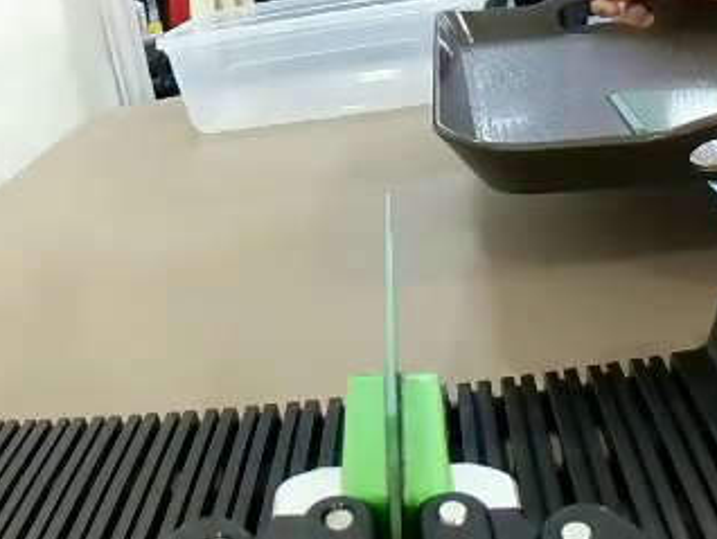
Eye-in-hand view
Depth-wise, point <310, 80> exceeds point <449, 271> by 33.4 cm.
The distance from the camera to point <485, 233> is 45.4 cm.
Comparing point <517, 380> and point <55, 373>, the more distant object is point <55, 373>.
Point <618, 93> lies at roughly 48.9 cm from the camera.
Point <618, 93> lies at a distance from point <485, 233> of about 13.4 cm.
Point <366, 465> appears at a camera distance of 12.7 cm.
